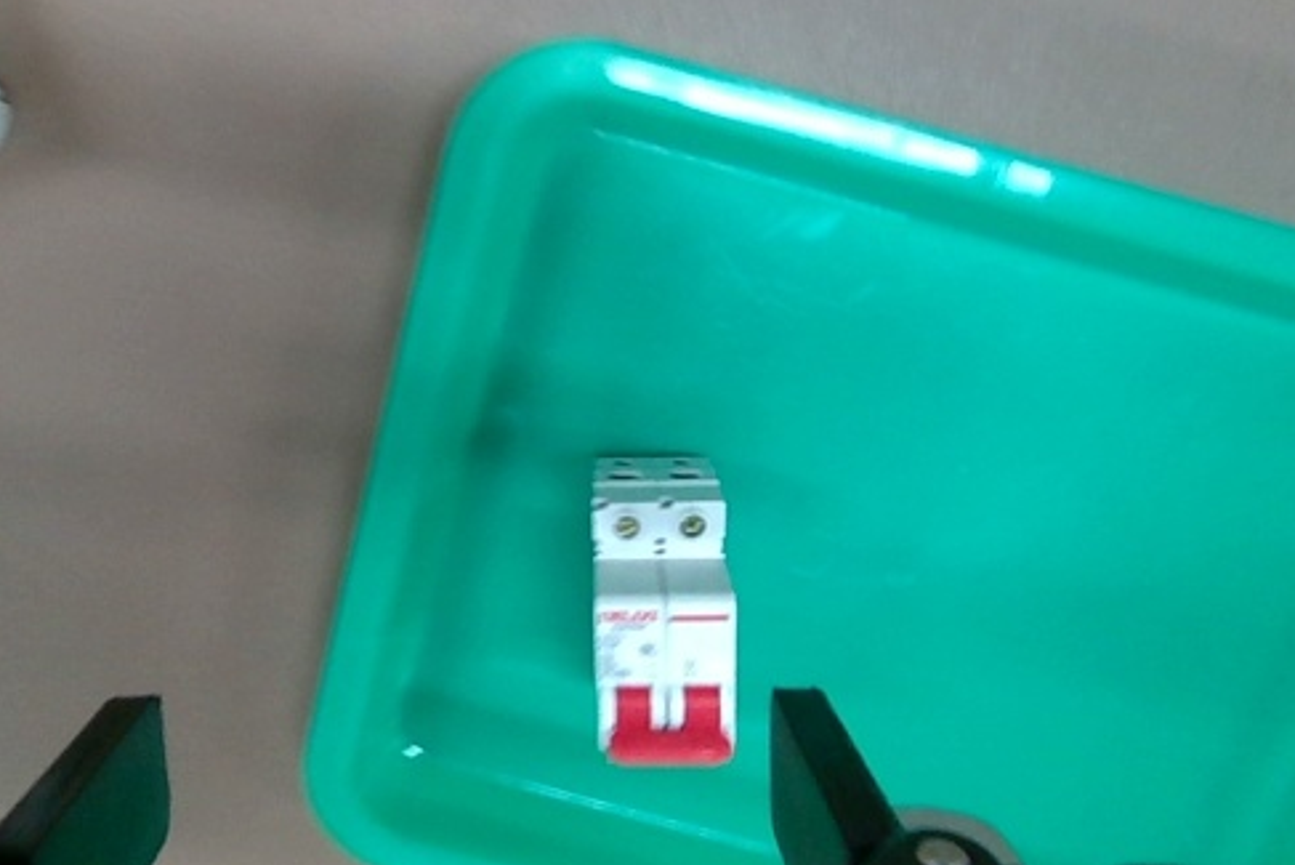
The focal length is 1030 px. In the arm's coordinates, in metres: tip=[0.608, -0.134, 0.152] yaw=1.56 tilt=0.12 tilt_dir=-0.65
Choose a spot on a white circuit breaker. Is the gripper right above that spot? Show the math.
White circuit breaker: pixel (655, 509)
Going straight down, the gripper lands at: (530, 424)
Error right in the image ≈ 0.036 m
Error up in the image ≈ -0.011 m
Image right, in the arm's axes = (cos(yaw), sin(yaw)) = (cos(1.56), sin(1.56)) = (0.011, 1.000)
Image up, in the arm's axes = (-sin(yaw), cos(yaw)) = (-1.000, 0.011)
Move = error right · image right + error up · image up = 0.036 · (0.011, 1.000) + (-0.011) · (-1.000, 0.011) = (0.011, 0.036) m
Goal = tip + move = (0.608, -0.134) + (0.011, 0.036) = (0.619, -0.098) m
Length of the move = √(0.011² + 0.036²) = 0.038 m
Lined up (within 0.02 m)? 0.038 ≥ 0.02, so no
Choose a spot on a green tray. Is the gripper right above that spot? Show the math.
Green tray: pixel (1035, 421)
Going straight down, the gripper lands at: (530, 424)
Error right in the image ≈ 0.151 m
Error up in the image ≈ 0.003 m
Image right, in the arm's axes = (cos(yaw), sin(yaw)) = (cos(1.56), sin(1.56)) = (0.011, 1.000)
Image up, in the arm's axes = (-sin(yaw), cos(yaw)) = (-1.000, 0.011)
Move = error right · image right + error up · image up = 0.151 · (0.011, 1.000) + 0.003 · (-1.000, 0.011) = (-0.001, 0.151) m
Goal = tip + move = (0.608, -0.134) + (-0.001, 0.151) = (0.607, 0.017) m
Length of the move = √((-0.001)² + 0.151²) = 0.151 m
Lined up (within 0.02 m)? 0.151 ≥ 0.02, so no
